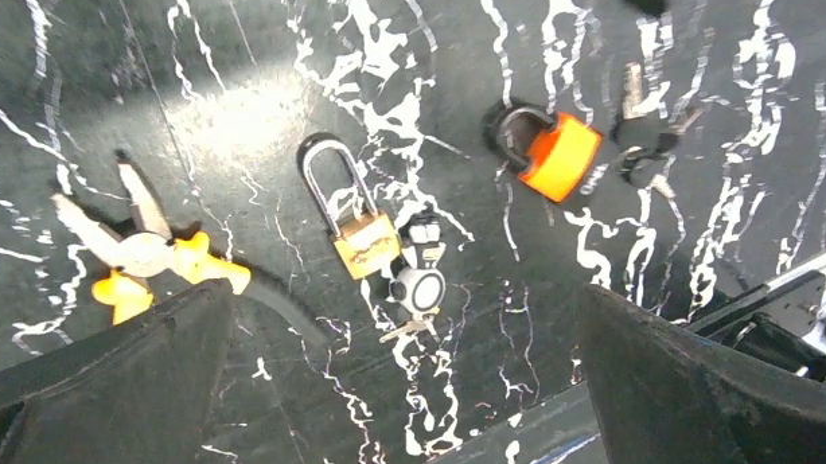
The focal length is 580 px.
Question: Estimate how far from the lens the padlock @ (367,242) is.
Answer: 29.8 cm.

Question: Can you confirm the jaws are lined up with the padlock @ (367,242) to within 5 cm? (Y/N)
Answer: N.

